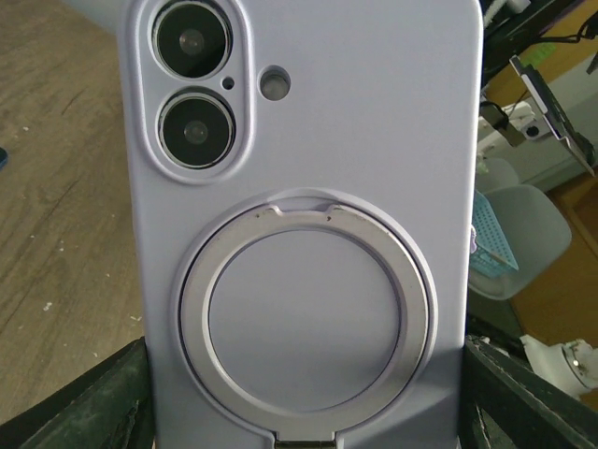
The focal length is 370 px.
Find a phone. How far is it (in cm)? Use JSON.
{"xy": [302, 131], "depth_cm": 7.8}
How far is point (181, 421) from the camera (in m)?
0.083
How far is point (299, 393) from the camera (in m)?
0.084
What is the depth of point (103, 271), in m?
0.375
